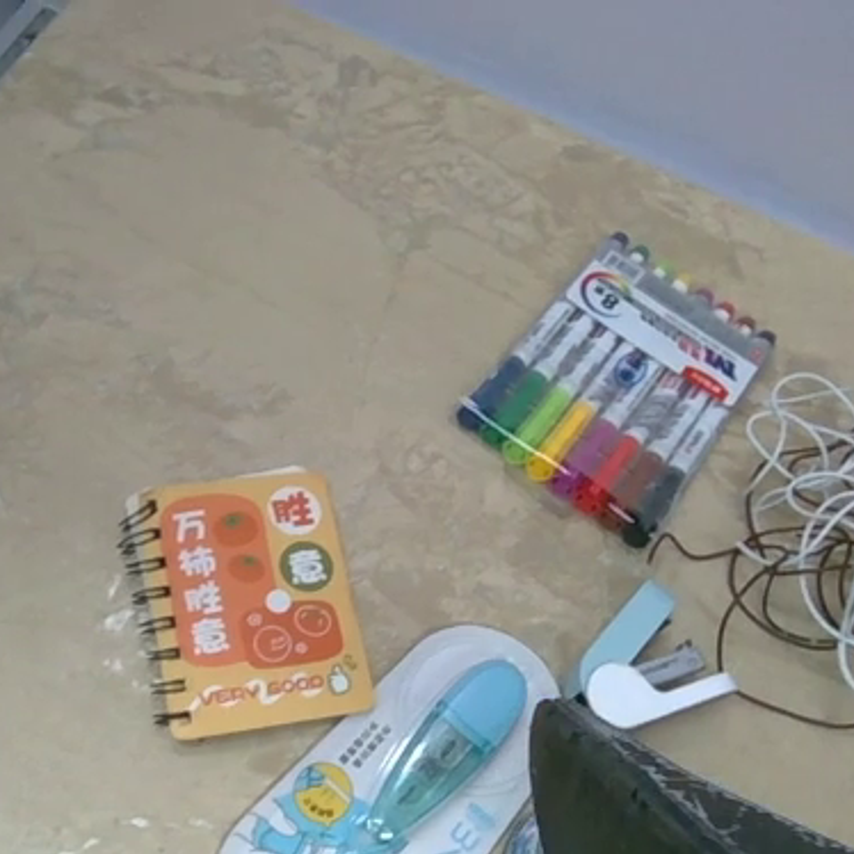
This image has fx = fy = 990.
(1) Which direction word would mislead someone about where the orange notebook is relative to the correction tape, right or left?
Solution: right
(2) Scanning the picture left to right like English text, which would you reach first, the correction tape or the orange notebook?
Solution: the orange notebook
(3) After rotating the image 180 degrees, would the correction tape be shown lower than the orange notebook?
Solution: no
